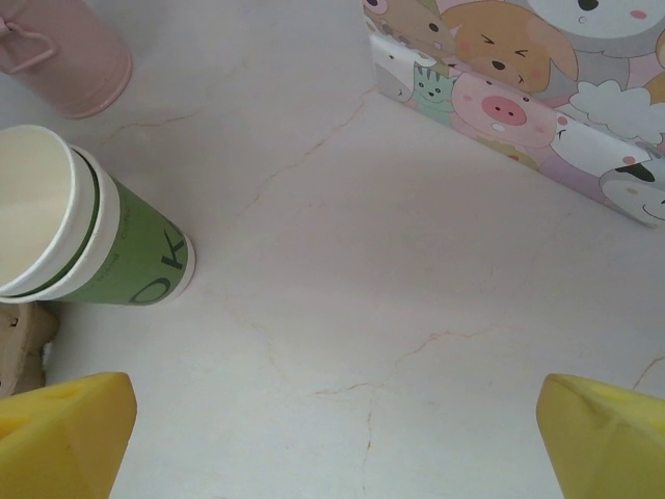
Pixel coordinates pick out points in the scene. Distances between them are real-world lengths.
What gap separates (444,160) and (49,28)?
12.32 inches

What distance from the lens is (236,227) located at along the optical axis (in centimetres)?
31.0

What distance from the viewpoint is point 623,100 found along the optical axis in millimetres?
183

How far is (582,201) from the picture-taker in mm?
261

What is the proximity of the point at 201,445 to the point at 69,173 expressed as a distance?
0.604 feet

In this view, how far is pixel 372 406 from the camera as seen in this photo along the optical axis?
25.0cm

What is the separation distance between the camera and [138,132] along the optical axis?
0.36 meters

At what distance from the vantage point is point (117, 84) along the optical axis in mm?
373

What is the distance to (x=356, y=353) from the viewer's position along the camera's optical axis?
0.860ft

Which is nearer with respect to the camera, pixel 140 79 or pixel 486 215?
pixel 486 215

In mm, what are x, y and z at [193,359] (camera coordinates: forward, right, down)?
(285, -96, 77)

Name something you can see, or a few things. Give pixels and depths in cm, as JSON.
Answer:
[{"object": "pink container", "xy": [62, 52], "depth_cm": 32.2}, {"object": "cartoon-print paper bag", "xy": [520, 94], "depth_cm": 22.5}, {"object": "cup", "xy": [114, 260], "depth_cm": 22.4}]

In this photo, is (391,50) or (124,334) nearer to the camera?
(391,50)

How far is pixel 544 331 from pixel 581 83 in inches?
5.41

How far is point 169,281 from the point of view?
28.4 cm

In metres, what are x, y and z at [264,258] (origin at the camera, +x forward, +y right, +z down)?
(0.297, -0.048, 0.006)

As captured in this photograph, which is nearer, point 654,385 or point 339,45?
point 654,385

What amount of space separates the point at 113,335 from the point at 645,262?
361mm
